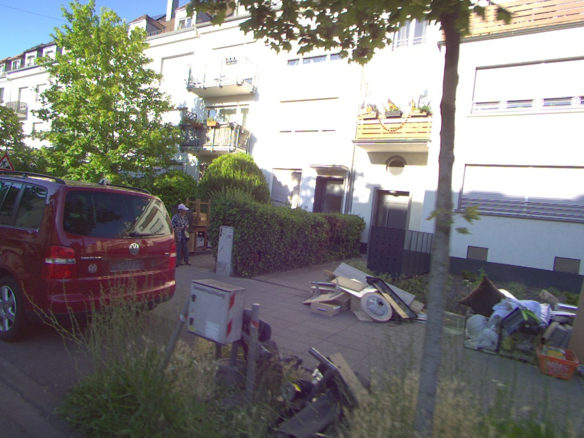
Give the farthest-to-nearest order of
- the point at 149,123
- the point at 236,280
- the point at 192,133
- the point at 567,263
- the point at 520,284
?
the point at 192,133, the point at 149,123, the point at 567,263, the point at 520,284, the point at 236,280

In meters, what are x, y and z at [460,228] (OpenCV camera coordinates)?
(0.93, 0.05, 1.98)

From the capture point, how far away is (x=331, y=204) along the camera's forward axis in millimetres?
16726

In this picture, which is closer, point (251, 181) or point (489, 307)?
point (489, 307)

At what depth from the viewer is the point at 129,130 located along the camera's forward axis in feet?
48.4

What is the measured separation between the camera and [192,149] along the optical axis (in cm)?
1784

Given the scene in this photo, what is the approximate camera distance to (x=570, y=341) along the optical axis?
175 inches

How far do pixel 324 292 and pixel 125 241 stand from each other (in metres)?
3.81

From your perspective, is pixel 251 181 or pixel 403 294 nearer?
pixel 403 294

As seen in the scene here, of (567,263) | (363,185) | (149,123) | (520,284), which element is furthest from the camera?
(149,123)

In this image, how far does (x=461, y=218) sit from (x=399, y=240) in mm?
6476

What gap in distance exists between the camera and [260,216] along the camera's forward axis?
7922mm

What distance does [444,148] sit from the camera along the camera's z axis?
2.11 meters

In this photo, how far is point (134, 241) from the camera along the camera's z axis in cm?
396

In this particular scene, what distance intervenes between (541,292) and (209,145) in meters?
14.1

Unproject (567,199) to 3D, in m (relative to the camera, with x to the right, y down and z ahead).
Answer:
(7.70, -0.51, 10.02)

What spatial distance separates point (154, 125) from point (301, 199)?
6997 mm

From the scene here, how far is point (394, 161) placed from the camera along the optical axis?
589 inches

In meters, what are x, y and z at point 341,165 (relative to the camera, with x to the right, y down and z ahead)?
(2.04, -2.13, 15.04)

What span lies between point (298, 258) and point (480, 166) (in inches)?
252

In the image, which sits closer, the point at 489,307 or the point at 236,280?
the point at 489,307

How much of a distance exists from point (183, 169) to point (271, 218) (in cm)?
1331

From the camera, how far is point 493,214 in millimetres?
10773
